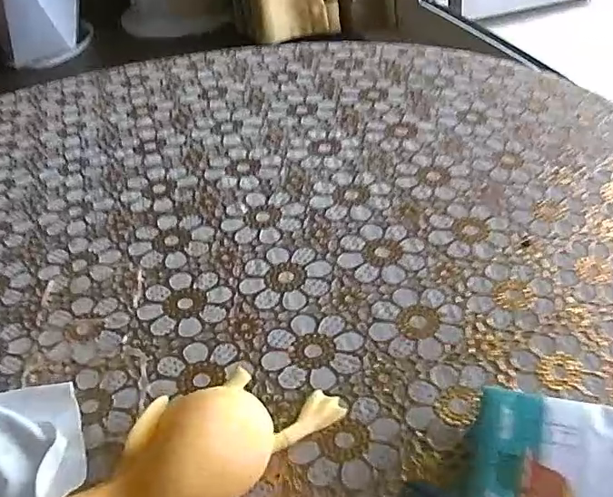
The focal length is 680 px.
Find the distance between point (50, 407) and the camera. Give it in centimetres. 26.7 cm.
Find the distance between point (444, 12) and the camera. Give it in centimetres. 139.9 cm.
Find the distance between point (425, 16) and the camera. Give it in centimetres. 142.3 cm.
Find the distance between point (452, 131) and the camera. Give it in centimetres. 40.6 cm.
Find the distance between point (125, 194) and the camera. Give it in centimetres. 37.9 cm.
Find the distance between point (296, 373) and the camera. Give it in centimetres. 28.3 cm.
